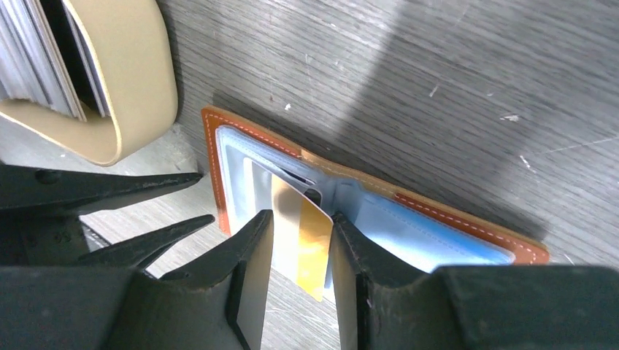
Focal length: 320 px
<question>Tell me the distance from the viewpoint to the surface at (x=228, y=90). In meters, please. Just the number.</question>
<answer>0.155</answer>
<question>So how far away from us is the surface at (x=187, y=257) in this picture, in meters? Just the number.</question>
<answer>0.288</answer>
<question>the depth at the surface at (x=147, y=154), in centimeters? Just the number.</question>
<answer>22.6</answer>
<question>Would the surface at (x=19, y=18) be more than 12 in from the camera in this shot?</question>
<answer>no</answer>
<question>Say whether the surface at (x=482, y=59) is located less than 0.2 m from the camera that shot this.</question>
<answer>yes</answer>
